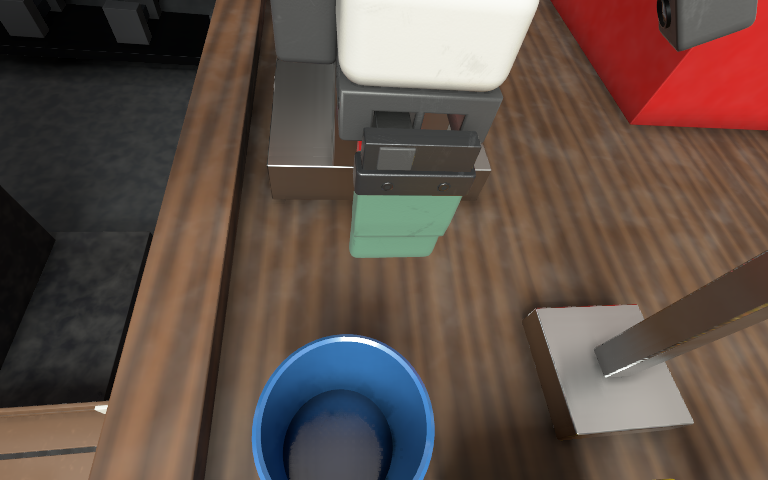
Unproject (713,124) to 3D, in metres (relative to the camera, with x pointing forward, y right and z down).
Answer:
(0.570, 0.477, -0.167)

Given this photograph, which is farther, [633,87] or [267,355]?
[633,87]

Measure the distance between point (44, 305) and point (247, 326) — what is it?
1.083 meters

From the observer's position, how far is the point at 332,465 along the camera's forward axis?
0.275 m

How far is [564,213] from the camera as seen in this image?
0.445 meters

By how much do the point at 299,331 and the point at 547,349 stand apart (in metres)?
0.205

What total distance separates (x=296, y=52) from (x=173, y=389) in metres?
0.238

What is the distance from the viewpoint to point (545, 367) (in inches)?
12.74

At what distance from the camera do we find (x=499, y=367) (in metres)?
0.336

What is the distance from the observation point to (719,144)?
55.8 centimetres

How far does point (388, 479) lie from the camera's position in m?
0.259

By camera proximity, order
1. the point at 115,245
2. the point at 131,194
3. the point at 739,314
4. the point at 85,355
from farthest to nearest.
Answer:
the point at 131,194 → the point at 115,245 → the point at 85,355 → the point at 739,314

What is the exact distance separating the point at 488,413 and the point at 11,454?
96.6 cm

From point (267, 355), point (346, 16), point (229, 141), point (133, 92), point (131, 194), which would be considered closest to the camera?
point (346, 16)

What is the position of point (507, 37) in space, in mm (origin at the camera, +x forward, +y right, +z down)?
(109, 34, -56)

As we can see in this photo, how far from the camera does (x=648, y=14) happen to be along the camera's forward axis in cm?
52.1

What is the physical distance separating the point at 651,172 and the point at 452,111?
1.625ft

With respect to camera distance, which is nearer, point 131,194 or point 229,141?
point 229,141

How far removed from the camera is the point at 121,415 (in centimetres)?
25.4

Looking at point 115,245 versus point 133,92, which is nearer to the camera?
point 115,245

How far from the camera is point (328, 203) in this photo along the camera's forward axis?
40.9cm

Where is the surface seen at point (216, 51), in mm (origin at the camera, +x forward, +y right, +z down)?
(477, -203, -228)

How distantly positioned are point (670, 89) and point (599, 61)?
138mm
